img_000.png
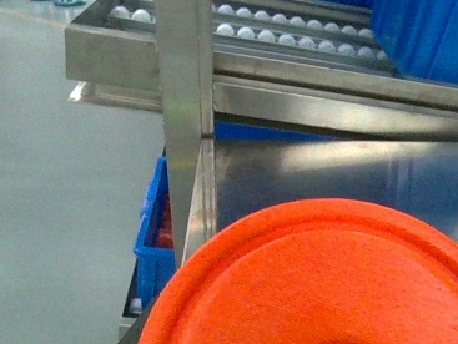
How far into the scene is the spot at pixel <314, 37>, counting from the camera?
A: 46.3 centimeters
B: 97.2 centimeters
B
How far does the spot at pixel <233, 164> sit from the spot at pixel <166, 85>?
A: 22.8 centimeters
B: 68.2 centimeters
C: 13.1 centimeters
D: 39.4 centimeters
C
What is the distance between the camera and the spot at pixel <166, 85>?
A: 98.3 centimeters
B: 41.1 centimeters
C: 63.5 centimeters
C
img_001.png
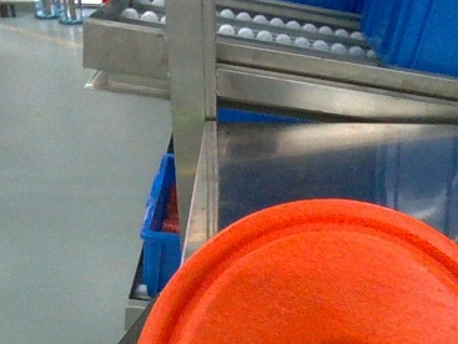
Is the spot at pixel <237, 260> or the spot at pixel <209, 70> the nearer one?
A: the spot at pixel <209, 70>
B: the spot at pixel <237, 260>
B
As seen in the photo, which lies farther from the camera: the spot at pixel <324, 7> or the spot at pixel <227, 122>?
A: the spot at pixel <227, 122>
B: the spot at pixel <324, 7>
B
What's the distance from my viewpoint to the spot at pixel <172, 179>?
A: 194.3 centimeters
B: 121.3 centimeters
B
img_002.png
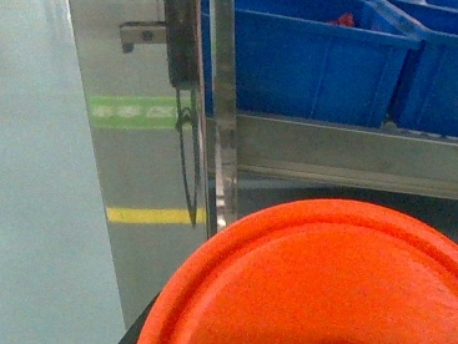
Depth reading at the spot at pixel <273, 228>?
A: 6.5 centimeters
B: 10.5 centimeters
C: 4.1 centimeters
A
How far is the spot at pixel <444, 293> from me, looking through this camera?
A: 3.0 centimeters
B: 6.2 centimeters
B
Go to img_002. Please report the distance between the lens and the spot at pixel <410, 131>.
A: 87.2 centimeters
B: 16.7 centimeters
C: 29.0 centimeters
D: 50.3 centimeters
A
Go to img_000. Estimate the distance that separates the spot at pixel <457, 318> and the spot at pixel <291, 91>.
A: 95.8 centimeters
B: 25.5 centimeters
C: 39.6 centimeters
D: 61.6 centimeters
D
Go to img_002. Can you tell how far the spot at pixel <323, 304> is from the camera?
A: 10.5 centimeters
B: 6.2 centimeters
B
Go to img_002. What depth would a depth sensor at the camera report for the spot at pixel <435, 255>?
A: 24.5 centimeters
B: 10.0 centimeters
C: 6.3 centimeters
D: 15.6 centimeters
C
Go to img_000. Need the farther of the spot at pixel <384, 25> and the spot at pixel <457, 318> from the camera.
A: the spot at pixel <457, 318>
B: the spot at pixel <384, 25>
B
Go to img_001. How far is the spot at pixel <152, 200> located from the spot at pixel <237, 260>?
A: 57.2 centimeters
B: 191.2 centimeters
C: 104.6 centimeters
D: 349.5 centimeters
C
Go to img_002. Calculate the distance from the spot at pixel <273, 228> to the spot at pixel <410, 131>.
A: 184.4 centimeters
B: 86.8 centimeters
B
